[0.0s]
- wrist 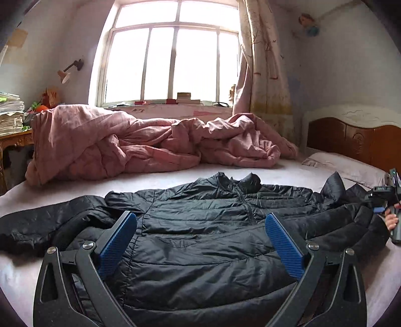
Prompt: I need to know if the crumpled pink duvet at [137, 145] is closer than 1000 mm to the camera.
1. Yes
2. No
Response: 1.

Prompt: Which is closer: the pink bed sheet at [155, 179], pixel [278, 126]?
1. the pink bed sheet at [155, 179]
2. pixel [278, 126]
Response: 1.

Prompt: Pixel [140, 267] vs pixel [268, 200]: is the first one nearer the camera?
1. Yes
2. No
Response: 1.

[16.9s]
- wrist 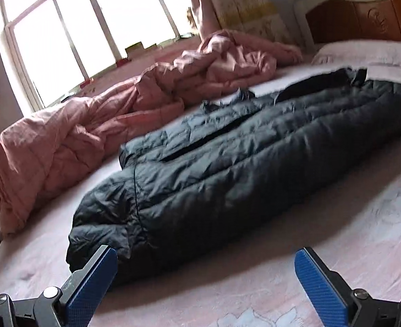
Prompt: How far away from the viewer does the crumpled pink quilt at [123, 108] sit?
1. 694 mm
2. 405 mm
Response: 1.

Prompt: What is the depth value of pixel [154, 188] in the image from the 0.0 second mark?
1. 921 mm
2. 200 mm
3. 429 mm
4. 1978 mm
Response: 3.

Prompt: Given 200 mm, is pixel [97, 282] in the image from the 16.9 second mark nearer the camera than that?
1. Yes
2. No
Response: 1.

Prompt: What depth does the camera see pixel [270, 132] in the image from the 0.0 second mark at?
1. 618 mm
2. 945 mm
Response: 2.

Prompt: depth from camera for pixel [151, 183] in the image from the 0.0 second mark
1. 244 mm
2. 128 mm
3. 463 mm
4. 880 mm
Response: 3.

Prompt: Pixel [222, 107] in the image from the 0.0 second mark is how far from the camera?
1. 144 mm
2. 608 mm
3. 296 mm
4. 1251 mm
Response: 4.

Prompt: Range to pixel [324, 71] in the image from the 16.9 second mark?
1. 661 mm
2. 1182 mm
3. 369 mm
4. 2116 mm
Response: 1.

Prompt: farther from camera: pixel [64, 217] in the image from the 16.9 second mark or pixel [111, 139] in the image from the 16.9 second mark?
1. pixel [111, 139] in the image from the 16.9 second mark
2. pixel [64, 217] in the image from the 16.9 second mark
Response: 1.

